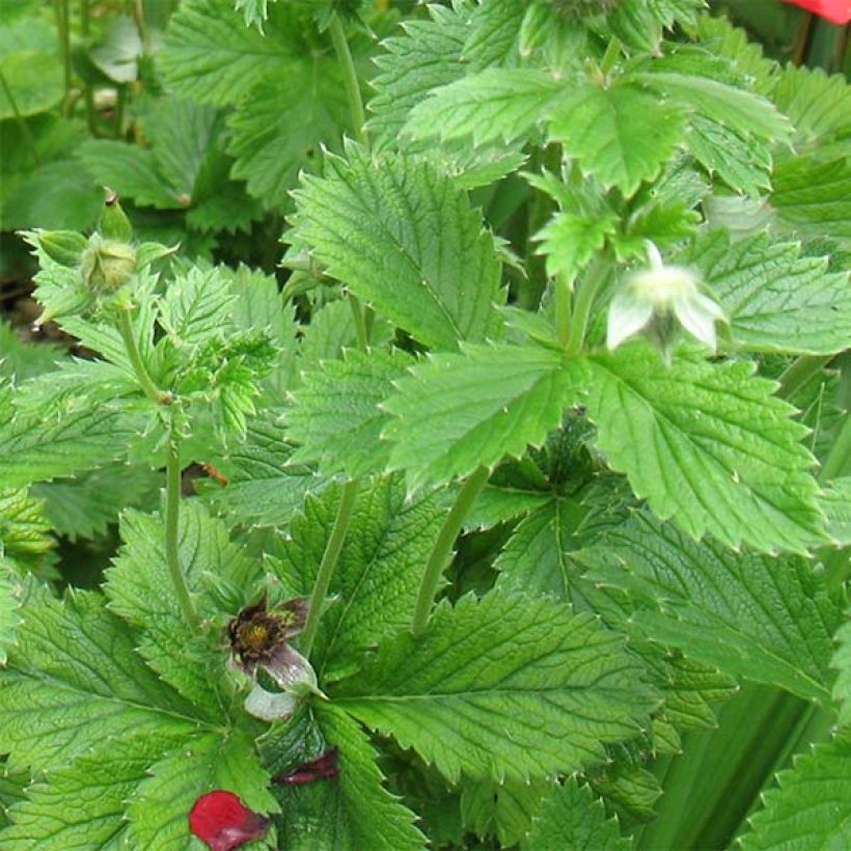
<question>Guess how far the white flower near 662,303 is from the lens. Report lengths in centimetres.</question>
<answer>Somewhere near 30.4 cm.</answer>
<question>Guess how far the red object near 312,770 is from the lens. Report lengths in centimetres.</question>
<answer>Somewhere near 38.1 cm.</answer>
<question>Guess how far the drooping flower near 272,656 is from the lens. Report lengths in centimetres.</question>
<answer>Somewhere near 37.4 cm.</answer>
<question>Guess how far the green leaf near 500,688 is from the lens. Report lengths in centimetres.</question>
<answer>Somewhere near 38.3 cm.</answer>
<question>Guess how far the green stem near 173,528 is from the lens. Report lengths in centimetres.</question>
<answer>Somewhere near 37.1 cm.</answer>
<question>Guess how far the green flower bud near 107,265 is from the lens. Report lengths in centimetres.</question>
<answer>Somewhere near 34.3 cm.</answer>
